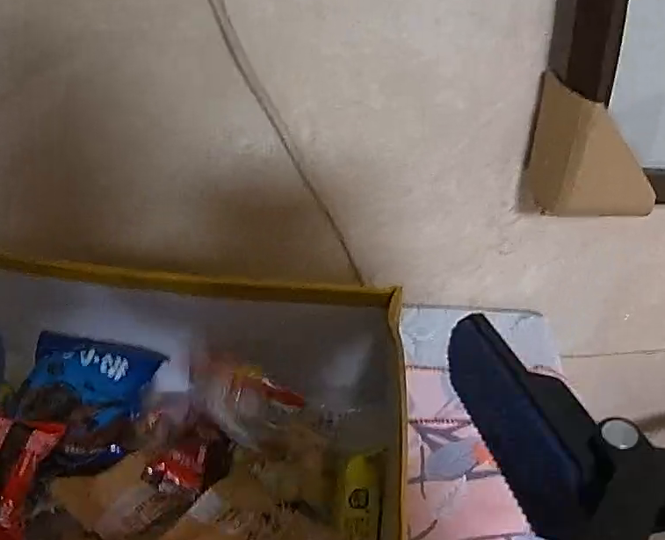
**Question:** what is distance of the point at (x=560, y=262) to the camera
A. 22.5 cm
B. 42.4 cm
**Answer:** B

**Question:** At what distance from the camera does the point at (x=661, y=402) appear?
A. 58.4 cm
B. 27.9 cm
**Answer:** A

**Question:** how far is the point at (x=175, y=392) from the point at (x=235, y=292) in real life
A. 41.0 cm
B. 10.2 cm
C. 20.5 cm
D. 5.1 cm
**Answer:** B

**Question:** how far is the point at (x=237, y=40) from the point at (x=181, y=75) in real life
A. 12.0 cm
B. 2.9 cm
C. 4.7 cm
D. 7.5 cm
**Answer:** C

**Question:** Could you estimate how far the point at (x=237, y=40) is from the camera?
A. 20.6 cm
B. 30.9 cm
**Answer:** B

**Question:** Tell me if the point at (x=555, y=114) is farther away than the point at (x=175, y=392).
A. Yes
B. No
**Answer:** B

